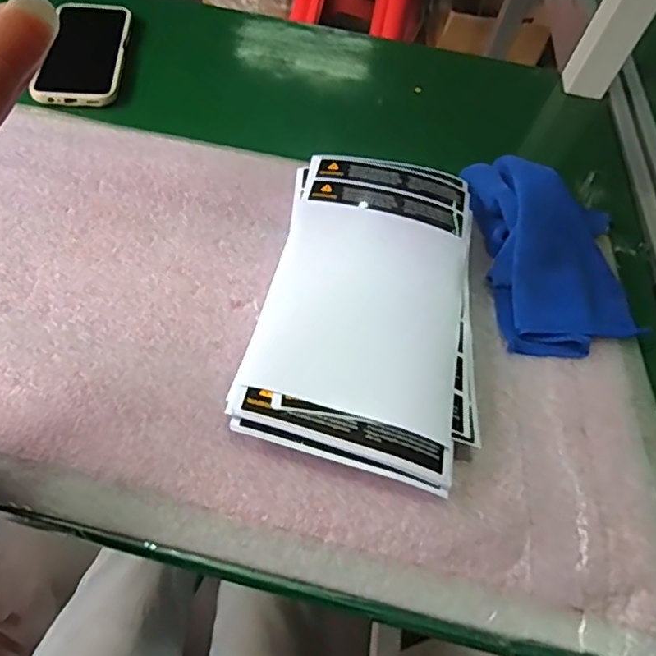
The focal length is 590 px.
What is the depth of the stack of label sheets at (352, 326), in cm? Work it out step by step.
Edge pixels: (354, 157), (354, 468)
Actual span parallel to the image plane ≈ 22.3 cm
Span in pixels = 468 − 157 = 311 px
Distance = focal length × actual span ÷ span in pixels = 590 × 22.3 ÷ 311 = 42.3 cm
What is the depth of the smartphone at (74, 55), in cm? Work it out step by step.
Edge pixels: (80, 3), (80, 108)
Actual span parallel to the image plane ≈ 11.1 cm
Span in pixels = 108 − 3 = 105 px
Distance = focal length × actual span ÷ span in pixels = 590 × 11.1 ÷ 105 = 62.4 cm
